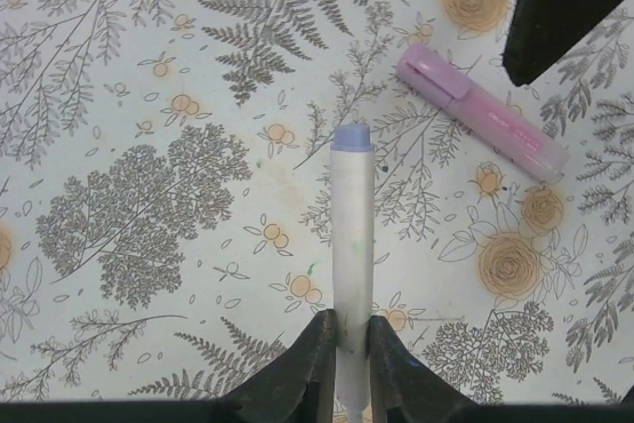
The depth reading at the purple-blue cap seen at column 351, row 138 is 4.9 inches.
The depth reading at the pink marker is 10.3 inches.
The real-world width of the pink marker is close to 0.9 inches.
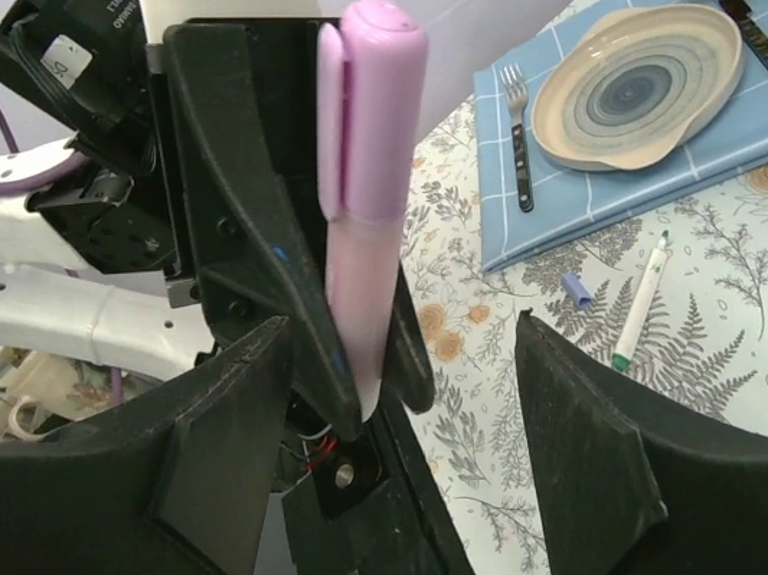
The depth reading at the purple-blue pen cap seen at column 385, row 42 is 4.0 inches.
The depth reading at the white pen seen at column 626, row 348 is 15.1 inches.
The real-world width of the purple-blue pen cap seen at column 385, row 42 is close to 0.6 inches.
